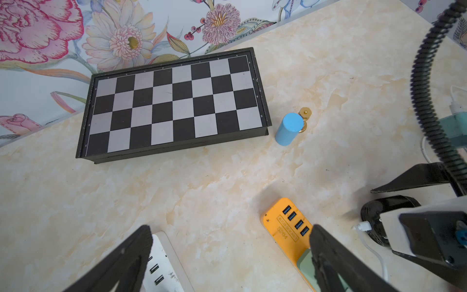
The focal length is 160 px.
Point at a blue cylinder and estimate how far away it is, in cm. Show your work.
Pixel: (292, 123)
Opposite edges: (277, 142), (299, 114)
Size in pixels = √((299 - 277)² + (142 - 114)²) = 36 px
Real size ≈ 5.7 cm
Distance from the camera = focal length × real size / size in pixels = 160 × 5.7 / 36 = 25.3 cm
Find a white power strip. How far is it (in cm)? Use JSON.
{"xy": [166, 278], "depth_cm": 21.1}
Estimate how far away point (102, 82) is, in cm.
30.9
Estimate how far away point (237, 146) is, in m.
0.29
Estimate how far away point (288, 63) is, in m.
0.34
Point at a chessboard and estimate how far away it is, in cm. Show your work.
Pixel: (190, 102)
Opposite edges: (83, 120), (262, 90)
Size in pixels = √((262 - 83)² + (120 - 90)²) = 181 px
Real size ≈ 31.1 cm
Distance from the camera = focal length × real size / size in pixels = 160 × 31.1 / 181 = 27.5 cm
